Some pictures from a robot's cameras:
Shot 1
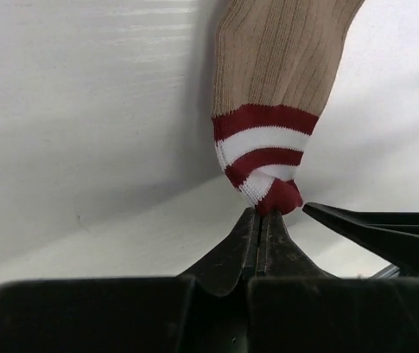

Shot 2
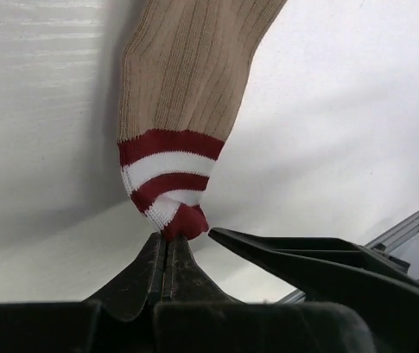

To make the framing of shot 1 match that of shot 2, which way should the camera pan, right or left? Right.
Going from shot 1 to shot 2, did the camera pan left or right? Right.
